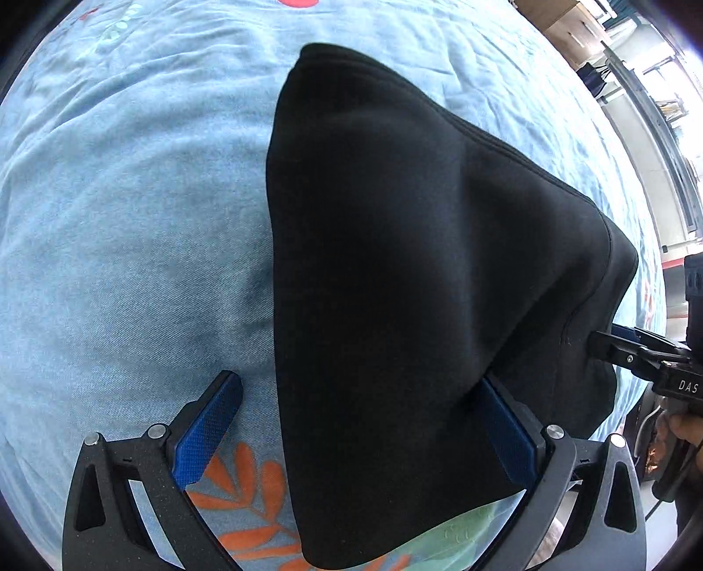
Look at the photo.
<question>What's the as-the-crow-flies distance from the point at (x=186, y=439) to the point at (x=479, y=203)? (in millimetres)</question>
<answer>158</answer>
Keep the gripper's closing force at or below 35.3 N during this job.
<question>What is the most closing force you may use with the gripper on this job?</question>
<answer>I may use at most 35.3 N of closing force.</answer>
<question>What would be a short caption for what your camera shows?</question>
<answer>Gripper over folded black fabric on a bed</answer>
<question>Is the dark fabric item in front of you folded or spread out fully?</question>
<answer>Folded</answer>
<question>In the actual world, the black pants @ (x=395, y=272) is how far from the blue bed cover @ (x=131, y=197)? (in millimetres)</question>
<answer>138</answer>
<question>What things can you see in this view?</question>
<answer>I can see a folded black cloth item, a blue patterned bed cover, my gripper fingers, another gripper at the right, and part of a person's hand.</answer>
